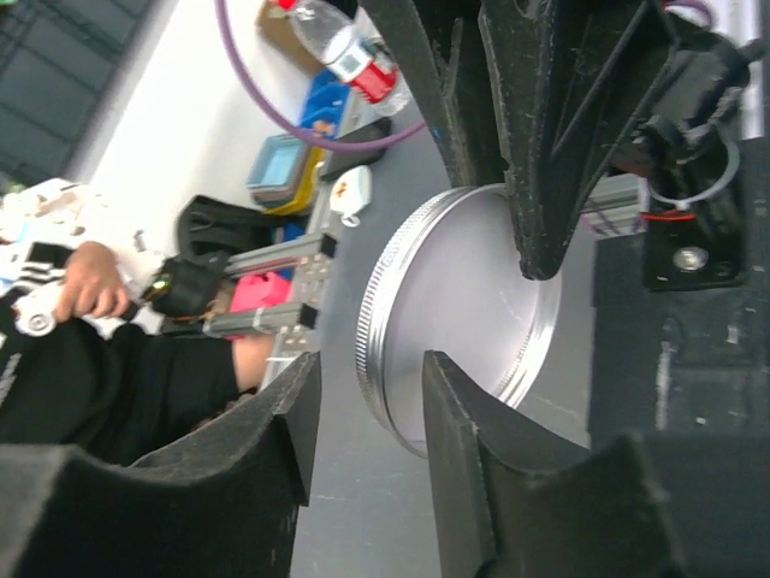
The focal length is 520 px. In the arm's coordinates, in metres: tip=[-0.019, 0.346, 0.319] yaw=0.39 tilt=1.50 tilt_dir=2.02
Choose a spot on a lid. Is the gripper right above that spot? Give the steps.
Lid: at (450, 294)
Spot straight below the gripper: (673, 522)
Offset right in the picture: about 0.024 m (as if seen from straight overhead; perspective puts the point's pixel left of the landing spot)
Offset up in the picture: about 0.016 m
Picture right, in the arm's axes = (cos(yaw), sin(yaw)) = (cos(0.39), sin(0.39)) = (0.925, 0.380)
Picture up, in the arm's axes = (-sin(yaw), cos(yaw)) = (-0.380, 0.925)
Move = offset right * picture right + offset up * picture up = 0.024 * (0.925, 0.380) + 0.016 * (-0.380, 0.925) = (0.016, 0.024) m
New position = tip + move = (-0.019, 0.346) + (0.016, 0.024) = (-0.003, 0.370) m
Length of the move = sqrt(0.016^2 + 0.024^2) = 0.029 m
Lined up (within 0.02 m)? 0.029 >= 0.02, so no
